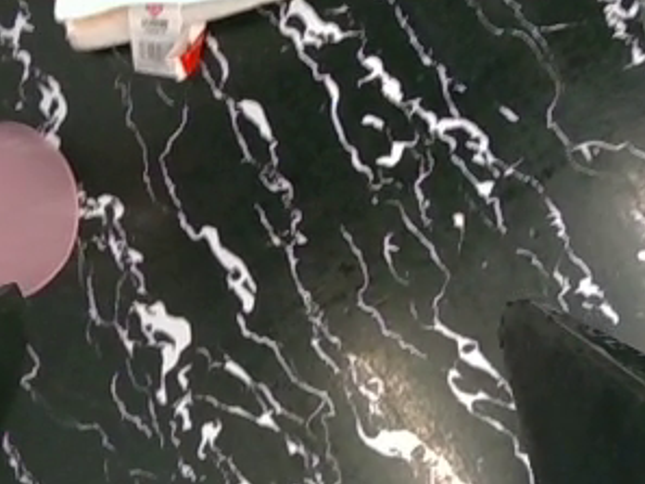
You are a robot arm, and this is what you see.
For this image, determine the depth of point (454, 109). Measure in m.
Its depth is about 0.440 m.

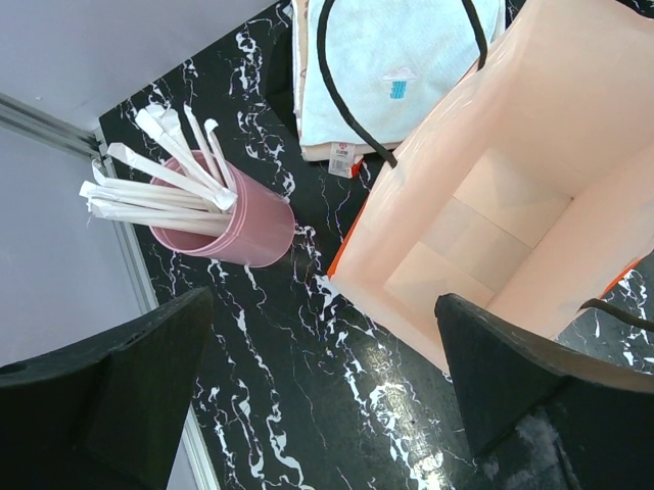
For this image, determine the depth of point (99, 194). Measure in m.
Its depth is about 0.358 m.

